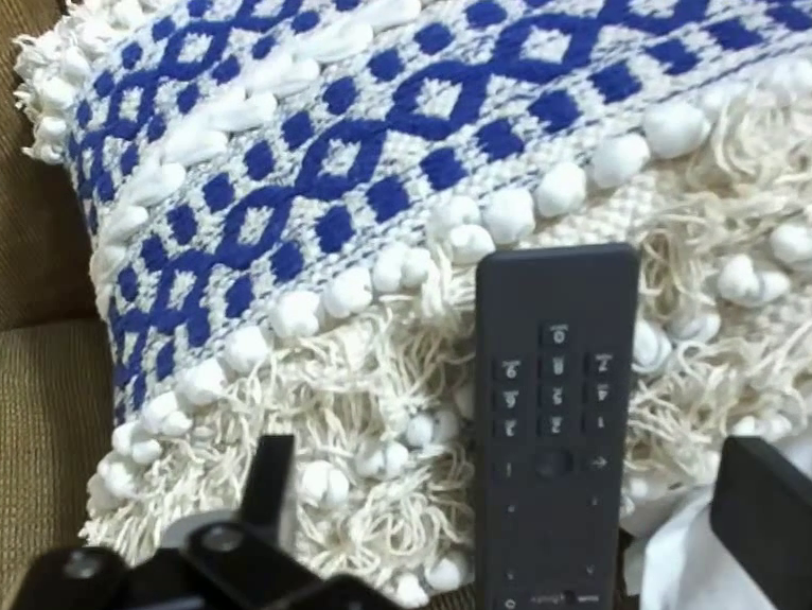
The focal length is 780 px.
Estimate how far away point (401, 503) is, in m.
0.250
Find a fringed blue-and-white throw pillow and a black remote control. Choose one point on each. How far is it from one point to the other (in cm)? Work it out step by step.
Fringed blue-and-white throw pillow: pixel (318, 145), depth ≈ 30.6 cm
Black remote control: pixel (553, 291), depth ≈ 21.4 cm
Offset across the image ≈ 9.7 cm
Depth offset = 30.6 − 21.4 = 9.2 cm
Straight-line distance = √(offset across the image² + depth offset²) = √(9.7² + 9.2²) = 13.4 cm
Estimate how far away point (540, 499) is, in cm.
23.9
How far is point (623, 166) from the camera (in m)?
0.241
